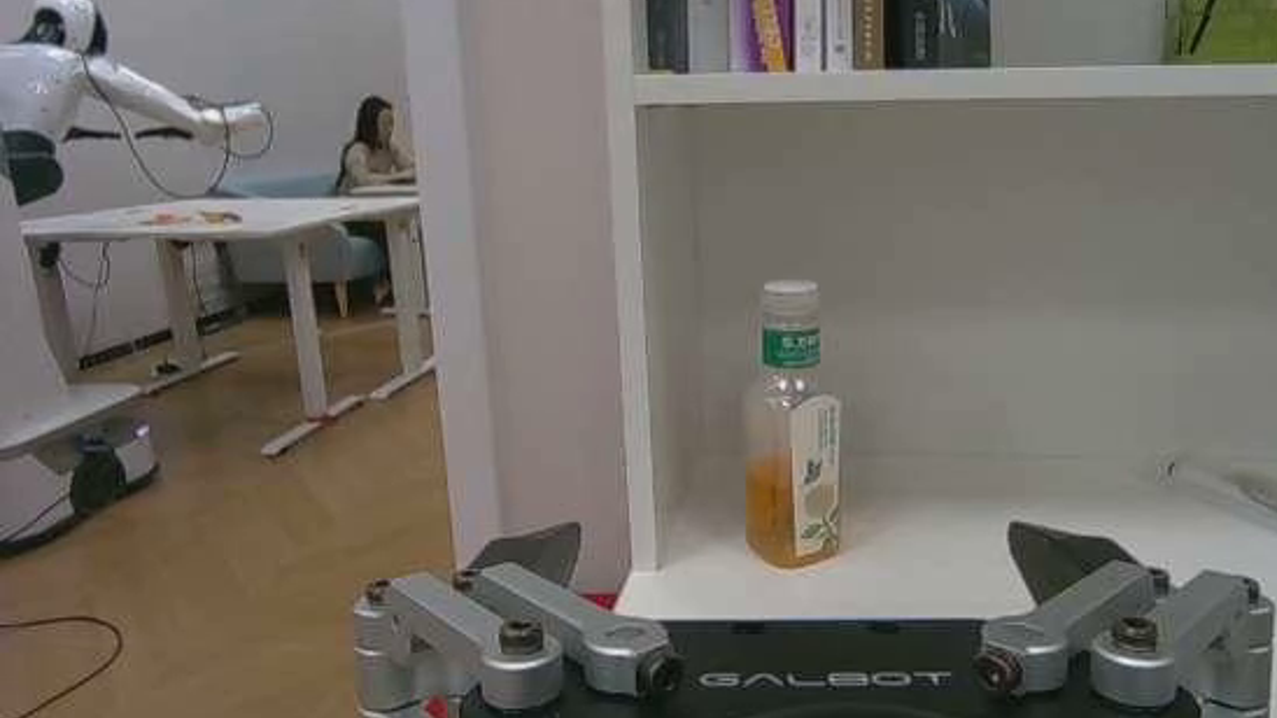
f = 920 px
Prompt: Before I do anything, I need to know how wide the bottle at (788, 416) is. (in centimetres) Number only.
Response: 6.4

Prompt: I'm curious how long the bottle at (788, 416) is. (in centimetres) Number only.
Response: 20.4

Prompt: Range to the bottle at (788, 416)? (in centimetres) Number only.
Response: 63.4

